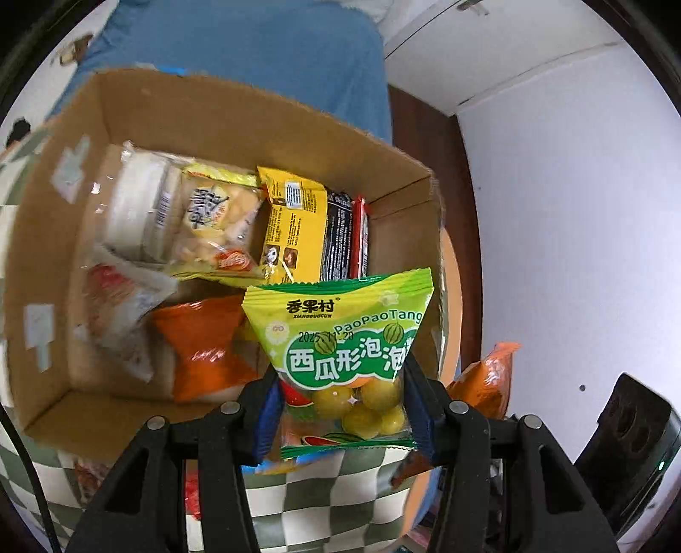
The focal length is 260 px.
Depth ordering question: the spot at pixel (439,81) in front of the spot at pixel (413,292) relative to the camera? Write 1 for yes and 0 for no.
0
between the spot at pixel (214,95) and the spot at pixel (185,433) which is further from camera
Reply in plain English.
The spot at pixel (214,95) is further.
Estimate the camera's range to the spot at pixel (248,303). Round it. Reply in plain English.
Estimated at 3 in.
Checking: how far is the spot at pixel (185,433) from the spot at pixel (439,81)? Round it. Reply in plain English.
approx 84 in
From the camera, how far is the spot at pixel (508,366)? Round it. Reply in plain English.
Around 5 in.
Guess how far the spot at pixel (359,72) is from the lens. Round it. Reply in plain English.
Roughly 29 in from the viewpoint.
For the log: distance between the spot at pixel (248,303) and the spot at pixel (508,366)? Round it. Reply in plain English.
My estimate is 6 in.
